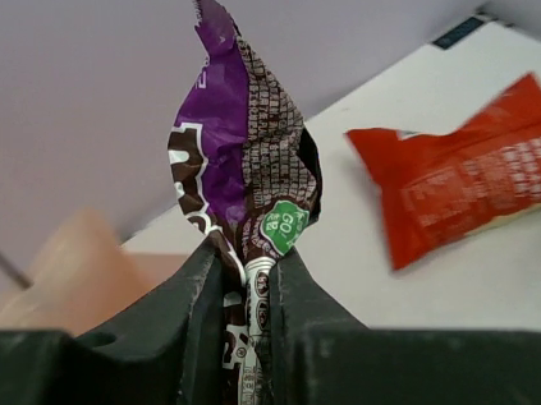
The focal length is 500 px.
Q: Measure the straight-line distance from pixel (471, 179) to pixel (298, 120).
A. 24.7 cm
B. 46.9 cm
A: B. 46.9 cm
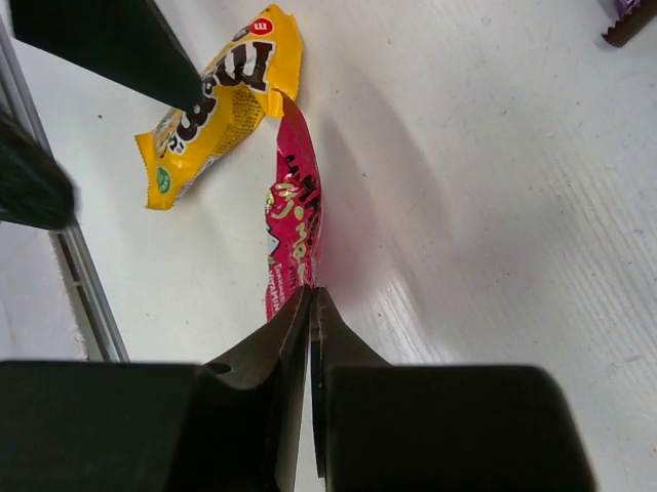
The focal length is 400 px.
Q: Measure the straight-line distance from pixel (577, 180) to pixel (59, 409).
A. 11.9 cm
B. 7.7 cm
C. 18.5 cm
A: C. 18.5 cm
